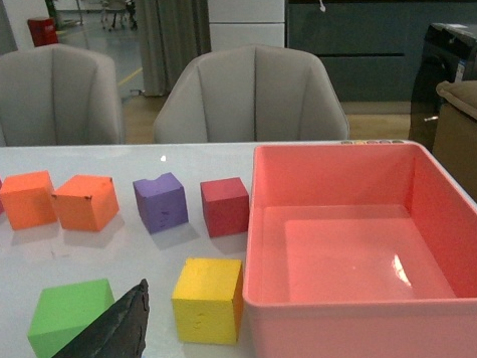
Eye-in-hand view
* **TCP aim correction toward the block at (208,293) (millimetres; count right and up as positive):** [-64, -200]
* **forward reach from the gripper tips to the block at (208,293) (millimetres):** 212
